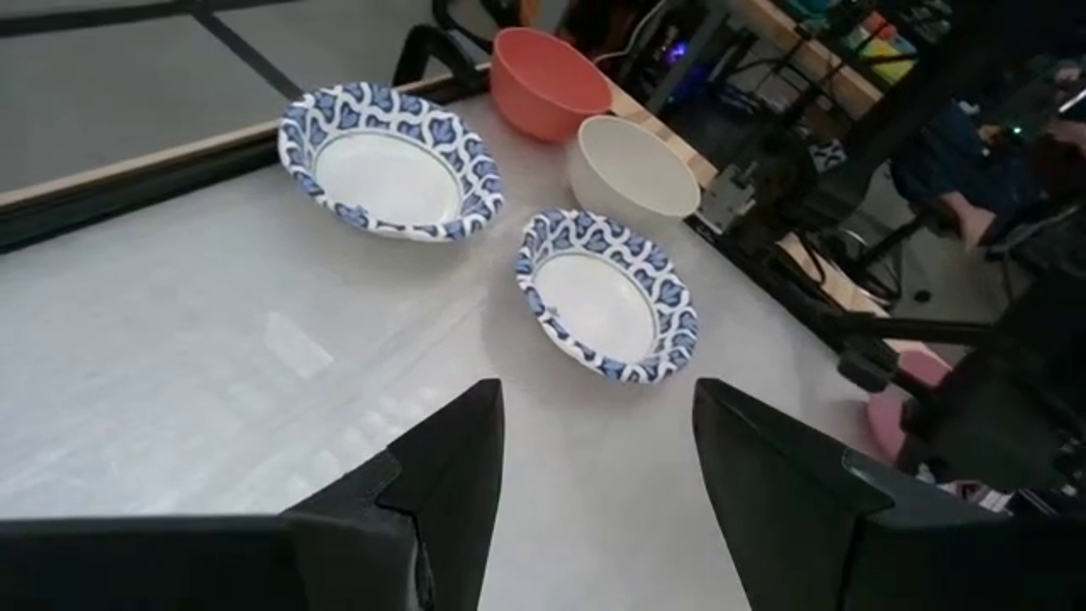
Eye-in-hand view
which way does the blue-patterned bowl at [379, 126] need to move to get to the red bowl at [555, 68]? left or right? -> right
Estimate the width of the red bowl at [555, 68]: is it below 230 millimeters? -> yes
